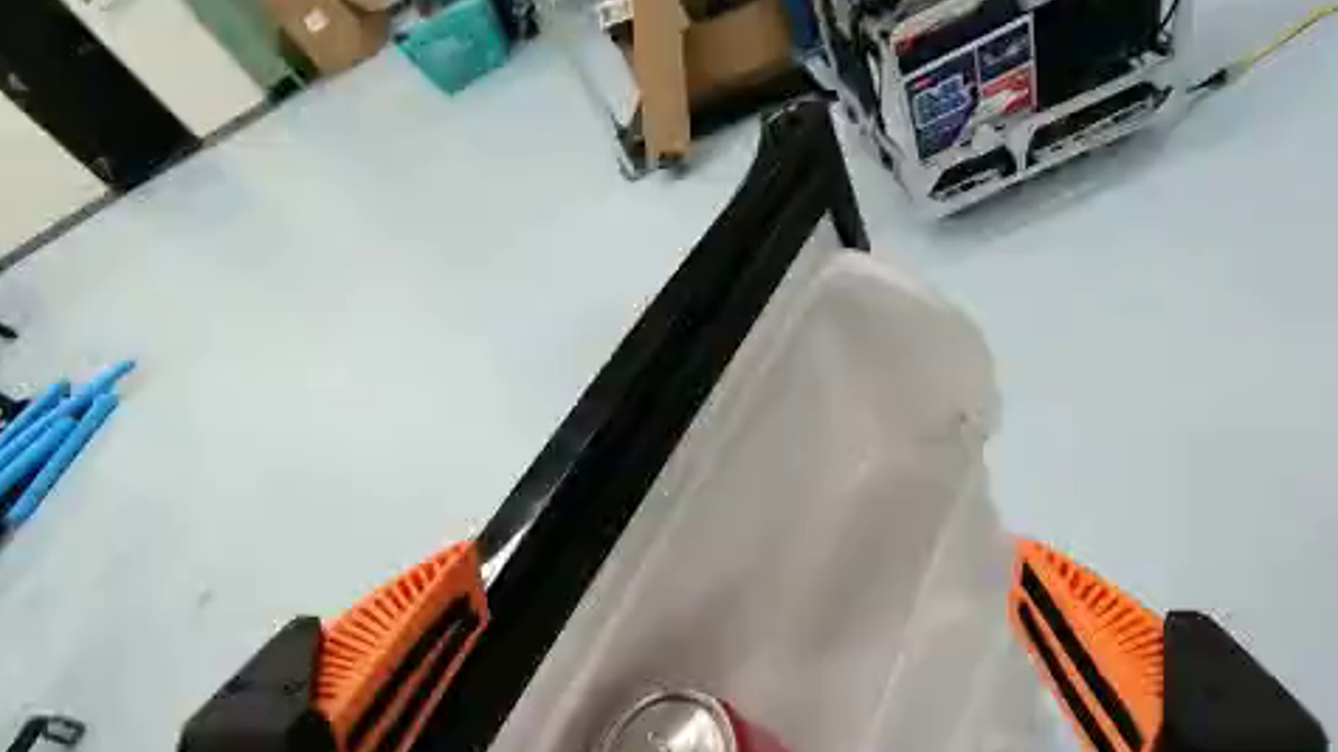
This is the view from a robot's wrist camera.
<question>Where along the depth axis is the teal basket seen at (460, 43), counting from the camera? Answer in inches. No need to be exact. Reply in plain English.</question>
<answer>From the lens, the teal basket seen at (460, 43) is about 143 in away.</answer>
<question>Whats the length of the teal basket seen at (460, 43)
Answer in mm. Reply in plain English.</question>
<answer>The estimated length of the teal basket seen at (460, 43) is 486 mm.</answer>
